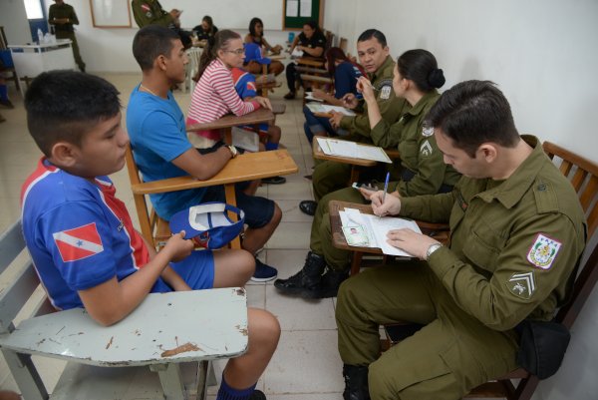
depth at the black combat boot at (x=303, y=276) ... 6.8 feet
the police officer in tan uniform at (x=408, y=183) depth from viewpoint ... 6.0 feet
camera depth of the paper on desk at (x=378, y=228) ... 5.0 feet
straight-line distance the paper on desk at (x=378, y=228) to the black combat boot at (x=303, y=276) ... 2.1 feet
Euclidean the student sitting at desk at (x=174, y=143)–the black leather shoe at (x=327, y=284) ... 3.0 feet
